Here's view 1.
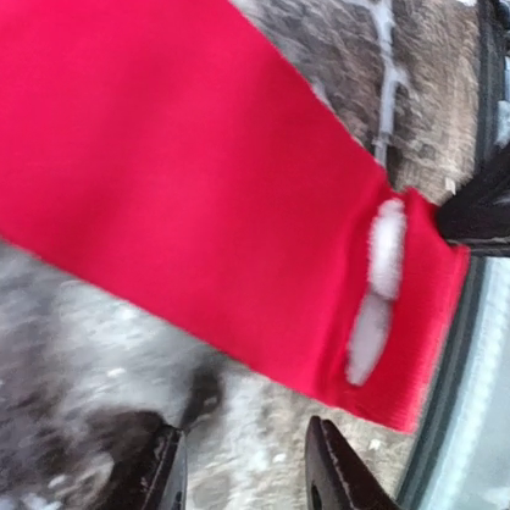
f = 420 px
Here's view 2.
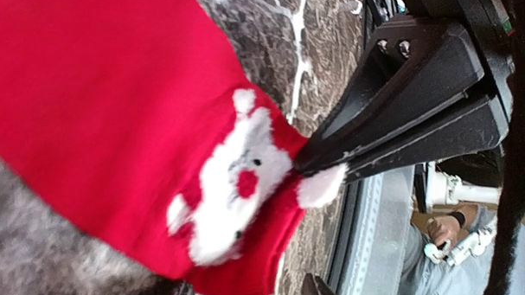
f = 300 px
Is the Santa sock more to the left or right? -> left
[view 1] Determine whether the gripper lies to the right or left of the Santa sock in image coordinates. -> right
